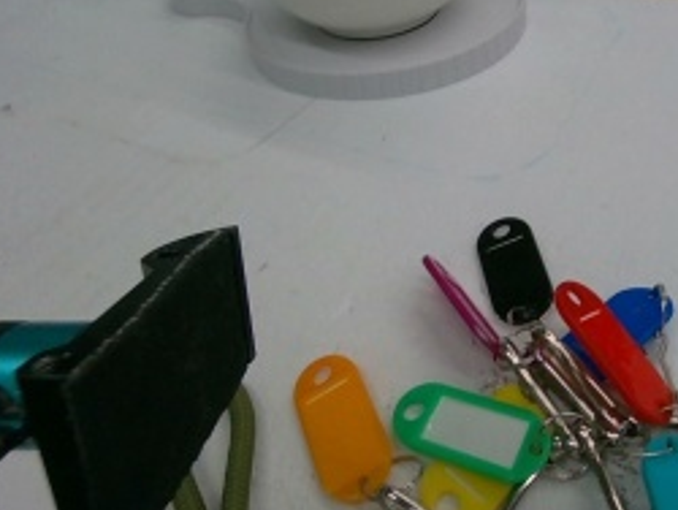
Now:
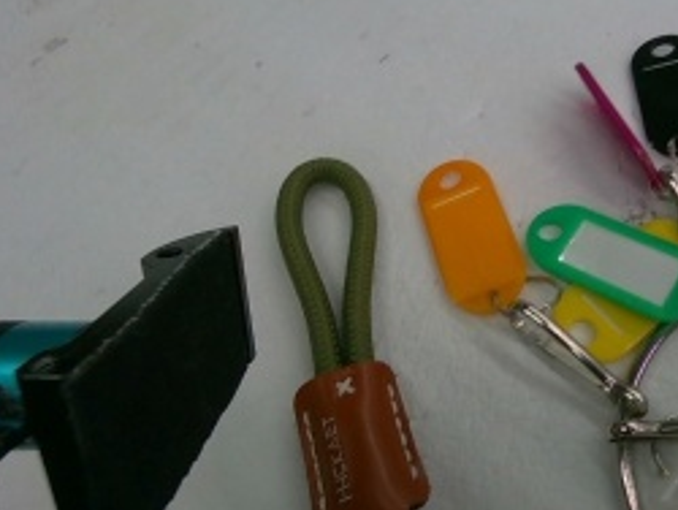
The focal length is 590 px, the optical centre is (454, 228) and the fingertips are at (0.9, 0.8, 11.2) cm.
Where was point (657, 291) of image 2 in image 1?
[507, 454]
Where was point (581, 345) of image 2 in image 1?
out of view
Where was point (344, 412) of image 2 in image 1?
out of view
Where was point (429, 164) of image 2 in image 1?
[304, 361]
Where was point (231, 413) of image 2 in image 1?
out of view
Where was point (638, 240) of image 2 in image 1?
[488, 407]
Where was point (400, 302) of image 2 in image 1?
[278, 502]
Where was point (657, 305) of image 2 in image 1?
[507, 468]
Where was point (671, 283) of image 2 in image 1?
[518, 444]
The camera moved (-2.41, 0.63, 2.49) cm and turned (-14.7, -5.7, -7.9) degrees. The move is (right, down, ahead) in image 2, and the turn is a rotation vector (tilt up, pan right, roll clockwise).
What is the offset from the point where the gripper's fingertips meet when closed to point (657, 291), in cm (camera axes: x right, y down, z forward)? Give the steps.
Match in image 1: (507, 454)
Lens distortion: small
With the camera's turn undone = (507, 454) rotated by (14.7, 5.7, 7.9) degrees = (542, 303)
Shift in x = 542 − 657 = -115 px
Pixels from centre = 542 − 454 = 88 px
Depth = (focal length × move right − pixels from centre × move ahead) ÷ shift = (590 × (-2.41) − 88 × 2.49) ÷ (-115) = (-1421.9 − 219.12) ÷ (-115) = -1641.02 ÷ (-115) = 14.3 cm
Right of the camera = (x − centre x) × depth ÷ focal length = (657 − 454) × 14.3 ÷ 590 = 4.9 cm
Down from the camera = (y − centre y) × depth ÷ focal length = (291 − 228) × 14.3 ÷ 590 = 1.5 cm
From the fingertips = (right, down, depth) − fingertips = (4.9, 1.5, 14.3) − (0.9, 0.8, 11.2) = (4.0, 0.7, 3.1) cm
Between the fingers? no
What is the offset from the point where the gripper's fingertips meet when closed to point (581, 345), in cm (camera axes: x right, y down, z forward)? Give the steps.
Match in image 1: out of view, so can't triangulate
Depth by eye ≈ 13.7 cm
Right of the camera = (x − centre x) × depth ÷ focal length = (581 − 454) × 13.7 ÷ 590 = 2.9 cm
Down from the camera = (y − centre y) × depth ÷ focal length = (345 − 228) × 13.7 ÷ 590 = 2.7 cm
From the fingertips = (right, down, depth) − fingertips = (2.9, 2.7, 13.7) − (0.9, 0.8, 11.2) = (2.0, 1.9, 2.5) cm
Between the fingers? no
